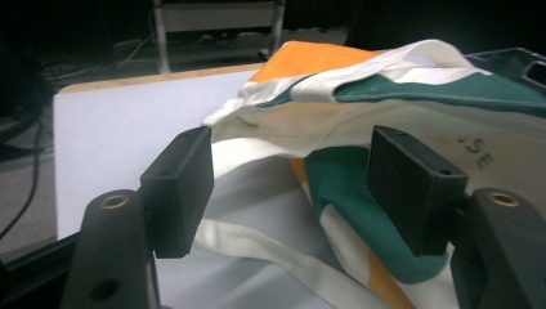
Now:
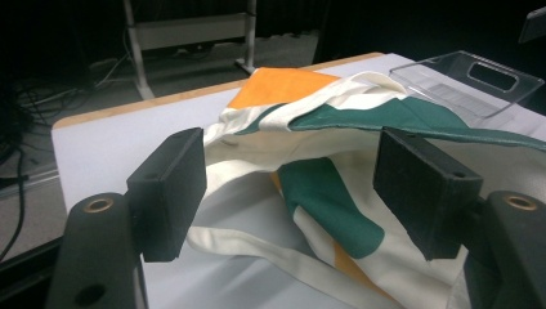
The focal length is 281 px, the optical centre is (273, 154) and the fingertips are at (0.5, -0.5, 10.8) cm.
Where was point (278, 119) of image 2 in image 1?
[319, 84]
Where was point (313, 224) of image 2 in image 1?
[346, 230]
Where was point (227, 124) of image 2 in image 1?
[247, 98]
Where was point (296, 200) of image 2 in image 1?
[327, 197]
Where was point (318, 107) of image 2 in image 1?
[371, 76]
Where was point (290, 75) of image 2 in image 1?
[327, 49]
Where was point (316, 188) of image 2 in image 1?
[353, 185]
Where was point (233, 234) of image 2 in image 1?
[243, 232]
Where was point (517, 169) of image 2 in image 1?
out of view
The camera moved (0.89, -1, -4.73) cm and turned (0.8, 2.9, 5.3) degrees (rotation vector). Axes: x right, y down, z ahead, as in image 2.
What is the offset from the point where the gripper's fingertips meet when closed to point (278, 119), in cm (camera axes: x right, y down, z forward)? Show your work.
Match in image 1: (319, 84)
Lens distortion: small
Corrected for the turn = (319, 84) rotated by (-0.8, -2.9, -5.3) degrees = (298, 85)
Disparity in y = 85 − 119 = -34 px
Pixels from centre = 85 − 154 = -69 px
Depth = (focal length × move down − pixels from centre × move ahead) ÷ disparity = (281 × (-1) − (-69) × (-4.73)) ÷ (-34) = (-281 − 326.37) ÷ (-34) = -607.37 ÷ (-34) = 17.9 cm
Right of the camera = (x − centre x) × depth ÷ focal length = (278 − 273) × 17.9 ÷ 281 = 0.3 cm
Down from the camera = (y − centre y) × depth ÷ focal length = (119 − 154) × 17.9 ÷ 281 = -2.2 cm
Offset = (right, down, depth) − fingertips = (0.3, -2.2, 17.9) − (0.5, -0.5, 10.8) = (-0.2, -1.7, 7.1) cm
If I closed now, would that point be between the fingertips? no
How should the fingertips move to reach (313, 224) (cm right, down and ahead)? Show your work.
Match in image 1: (346, 230)
Lens distortion: small
Corrected for the turn = (346, 230) rotated by (-0.8, -2.9, -5.3) degrees = (338, 227)
Disparity in x = 338 − 313 = 25 px
Pixels from centre = 338 − 273 = 65 px
Depth = (focal length × move right − pixels from centre × move ahead) ÷ disparity = (281 × 0.89 − 65 × (-4.73)) ÷ 25 = (250.09 − (-307.45)) ÷ 25 = 557.54 ÷ 25 = 22.3 cm
Right of the camera = (x − centre x) × depth ÷ focal length = (313 − 273) × 22.3 ÷ 281 = 3.2 cm
Down from the camera = (y − centre y) × depth ÷ focal length = (224 − 154) × 22.3 ÷ 281 = 5.6 cm
Offset = (right, down, depth) − fingertips = (3.2, 5.6, 22.3) − (0.5, -0.5, 10.8) = (2.7, 6.1, 11.5) cm
If I closed now, would that point be between the fingertips? no
